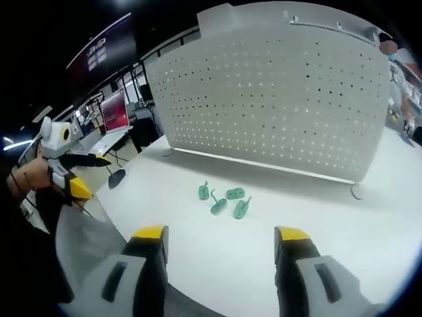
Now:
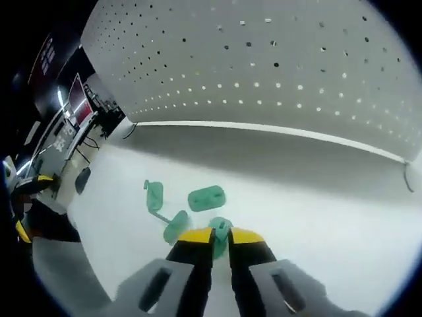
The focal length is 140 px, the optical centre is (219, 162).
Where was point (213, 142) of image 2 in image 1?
[237, 169]
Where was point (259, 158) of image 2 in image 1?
[260, 178]
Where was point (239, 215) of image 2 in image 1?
[251, 200]
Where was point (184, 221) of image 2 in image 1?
[224, 202]
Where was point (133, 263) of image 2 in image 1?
[184, 229]
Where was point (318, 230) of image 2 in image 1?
[287, 208]
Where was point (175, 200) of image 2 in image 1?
[216, 194]
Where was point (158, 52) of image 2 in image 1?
[217, 114]
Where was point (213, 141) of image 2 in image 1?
[237, 169]
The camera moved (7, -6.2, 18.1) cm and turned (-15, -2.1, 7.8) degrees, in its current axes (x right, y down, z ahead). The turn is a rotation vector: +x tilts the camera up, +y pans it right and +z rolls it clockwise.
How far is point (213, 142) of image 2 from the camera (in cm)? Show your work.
Same point in image 1: (237, 169)
Lens distortion: small
Corrected for the turn = (237, 169) rotated by (15, 2.1, -7.8) degrees = (241, 129)
Parallax in x = 241 - 213 = 28 px
Pixels from centre = 241 - 219 = 22 px
Depth = (focal length * move right - pixels from centre * move ahead) / parallax = (140 * 7 - 22 * 18.1) / 28 = (980 - 398.2) / 28 = 581.8 / 28 = 20.8 cm
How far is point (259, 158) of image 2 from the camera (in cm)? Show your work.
Same point in image 1: (260, 178)
Lens distortion: small
Corrected for the turn = (260, 178) rotated by (15, 2.1, -7.8) degrees = (265, 135)
Parallax in y = 135 - 158 = -23 px
Pixels from centre = 135 - 162 = -27 px
Depth = (focal length * move down - pixels from centre * move ahead) / parallax = (140 * (-6.2) - (-27) * 18.1) / (-23) = (-868 - (-488.7)) / (-23) = -379.3 / (-23) = 16.5 cm
